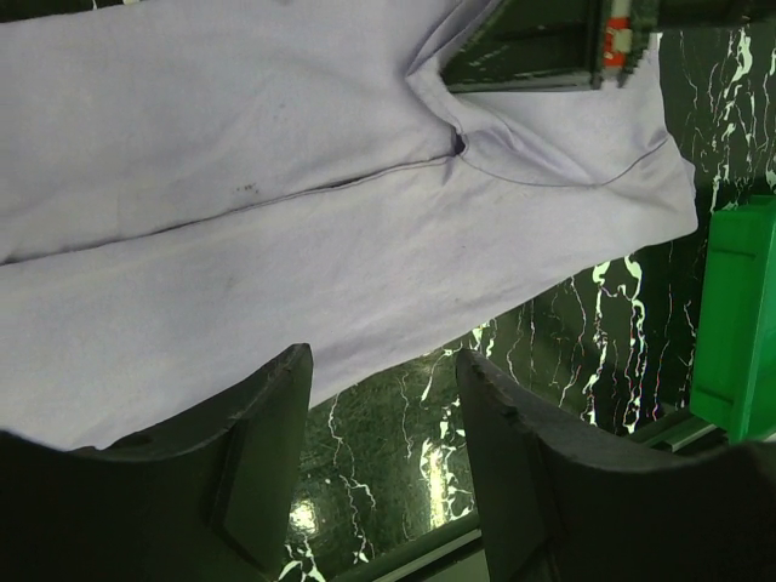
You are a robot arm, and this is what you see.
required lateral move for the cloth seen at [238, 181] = left
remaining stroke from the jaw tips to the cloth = 12.2 centimeters
